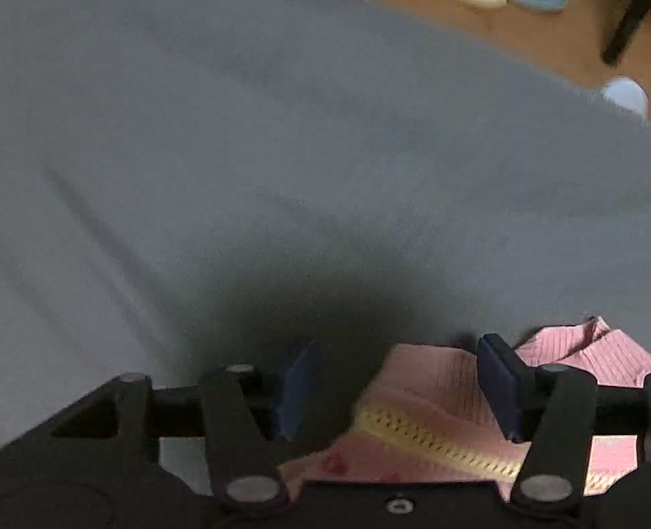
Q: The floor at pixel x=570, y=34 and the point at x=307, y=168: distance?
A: 879 millimeters
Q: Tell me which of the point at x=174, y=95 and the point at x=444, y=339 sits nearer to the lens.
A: the point at x=444, y=339
